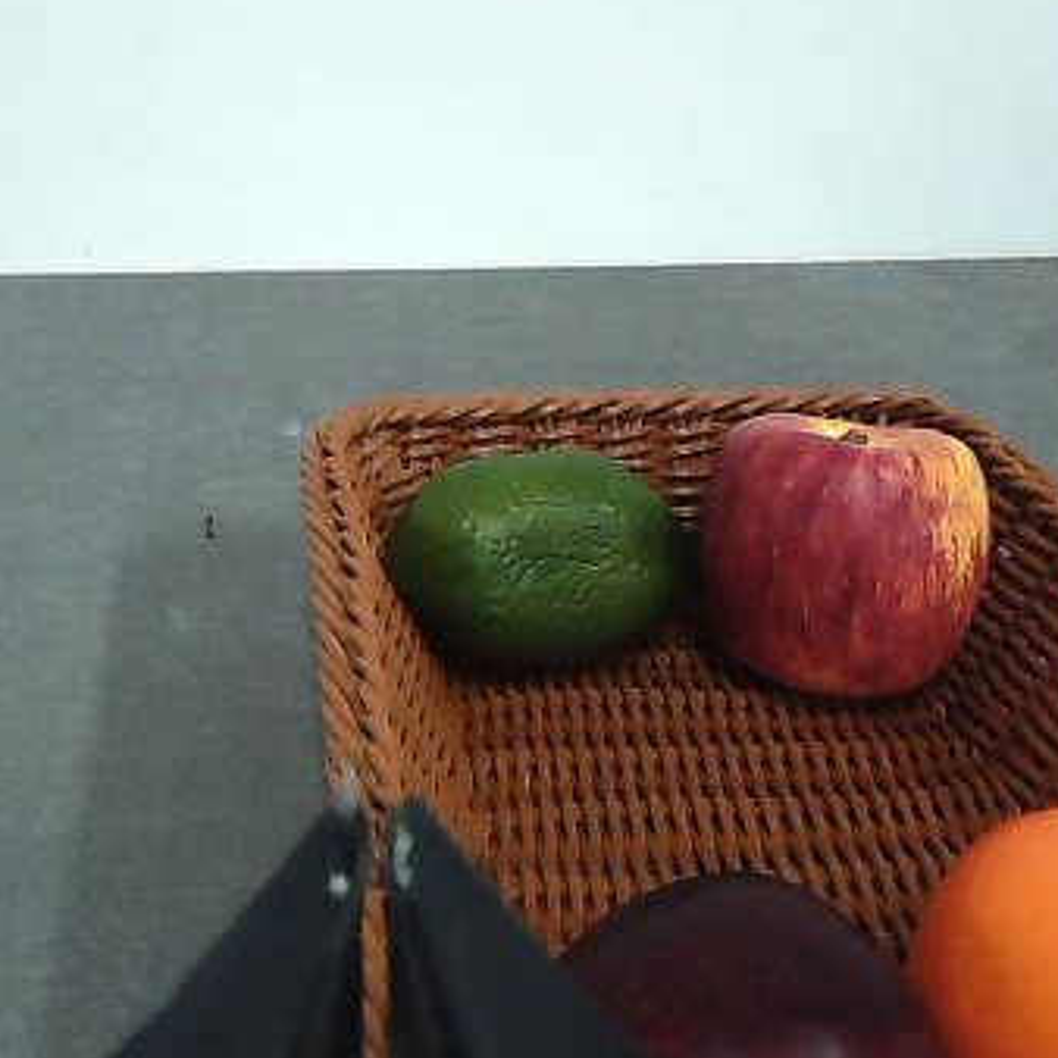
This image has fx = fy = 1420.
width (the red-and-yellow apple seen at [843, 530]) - 6.8 centimetres
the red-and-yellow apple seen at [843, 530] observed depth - 34.1 centimetres
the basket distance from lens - 34.2 centimetres
